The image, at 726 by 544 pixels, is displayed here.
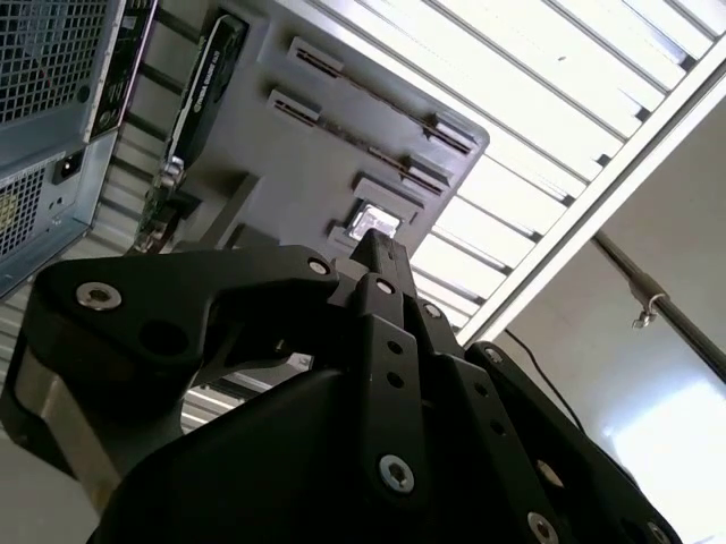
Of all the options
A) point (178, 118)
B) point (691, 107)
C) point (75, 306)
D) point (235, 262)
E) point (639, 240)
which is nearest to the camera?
point (75, 306)

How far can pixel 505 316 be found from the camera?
43.2 centimetres

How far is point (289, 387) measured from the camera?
0.260 feet

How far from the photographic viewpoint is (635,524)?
3.00 inches

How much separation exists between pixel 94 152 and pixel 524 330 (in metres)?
1.368

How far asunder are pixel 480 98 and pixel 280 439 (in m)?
0.317

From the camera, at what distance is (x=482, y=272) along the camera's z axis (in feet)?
1.339

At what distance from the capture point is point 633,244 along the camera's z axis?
4.082ft

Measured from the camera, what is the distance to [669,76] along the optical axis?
0.319 m

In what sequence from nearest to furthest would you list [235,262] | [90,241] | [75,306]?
[75,306], [235,262], [90,241]

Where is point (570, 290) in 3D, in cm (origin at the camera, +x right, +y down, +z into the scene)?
(64.0, 6.0, 137.3)

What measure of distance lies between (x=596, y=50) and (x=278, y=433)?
0.349m

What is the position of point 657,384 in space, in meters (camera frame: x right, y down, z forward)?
(1.063, 0.409, 1.597)

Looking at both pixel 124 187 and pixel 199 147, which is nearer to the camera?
pixel 199 147

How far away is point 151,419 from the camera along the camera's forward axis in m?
0.069

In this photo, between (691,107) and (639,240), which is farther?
(639,240)

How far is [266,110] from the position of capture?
1.077 ft

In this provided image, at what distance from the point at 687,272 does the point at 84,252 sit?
1506 mm

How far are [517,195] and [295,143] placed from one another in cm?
18.4

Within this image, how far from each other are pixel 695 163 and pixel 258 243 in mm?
1226

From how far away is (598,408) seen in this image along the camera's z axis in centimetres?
165.9

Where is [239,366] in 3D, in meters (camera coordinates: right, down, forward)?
(-0.027, 0.021, 0.098)
